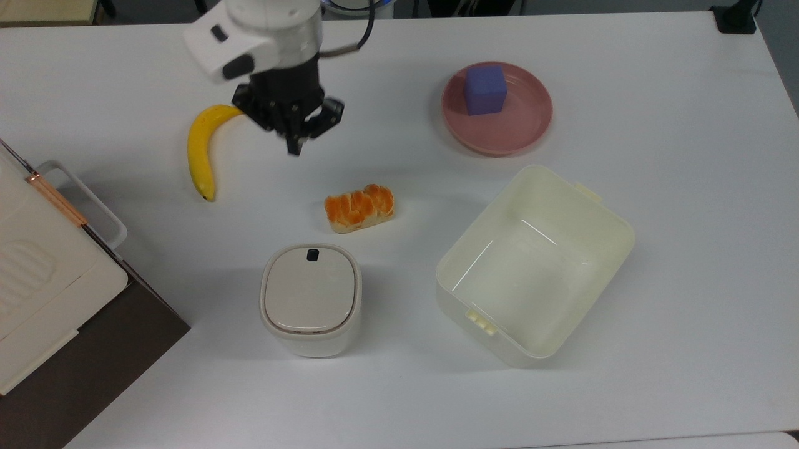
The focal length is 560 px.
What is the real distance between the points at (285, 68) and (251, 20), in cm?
7.0
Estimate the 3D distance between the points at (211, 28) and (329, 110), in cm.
15.8
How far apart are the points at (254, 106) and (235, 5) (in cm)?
17.3
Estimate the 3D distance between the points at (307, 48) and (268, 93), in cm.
7.4
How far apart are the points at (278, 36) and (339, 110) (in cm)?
14.8
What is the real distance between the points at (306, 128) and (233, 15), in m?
0.186
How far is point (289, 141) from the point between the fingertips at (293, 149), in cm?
2.8
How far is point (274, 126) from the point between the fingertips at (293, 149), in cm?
5.3
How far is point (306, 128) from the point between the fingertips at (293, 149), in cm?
5.8
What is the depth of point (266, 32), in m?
0.491
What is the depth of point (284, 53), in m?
0.515
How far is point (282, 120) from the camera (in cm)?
64.7
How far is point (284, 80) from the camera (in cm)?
55.3
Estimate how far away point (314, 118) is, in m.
0.662
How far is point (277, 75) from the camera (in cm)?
54.7
